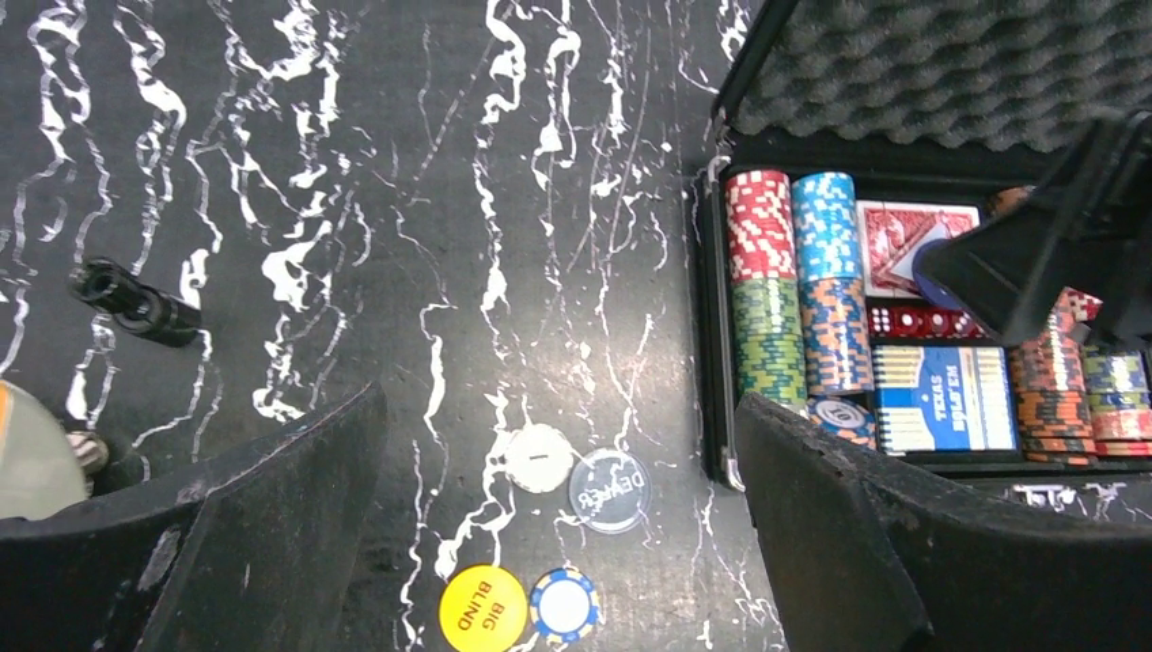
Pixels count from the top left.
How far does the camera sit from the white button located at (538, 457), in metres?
0.348
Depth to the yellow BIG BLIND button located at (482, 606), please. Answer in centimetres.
33.1
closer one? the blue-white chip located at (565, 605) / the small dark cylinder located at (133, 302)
small dark cylinder
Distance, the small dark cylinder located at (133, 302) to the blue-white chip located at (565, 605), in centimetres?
28.2
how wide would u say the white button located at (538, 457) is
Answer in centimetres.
4.3
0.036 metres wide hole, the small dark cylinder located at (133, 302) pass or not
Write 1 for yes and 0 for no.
1
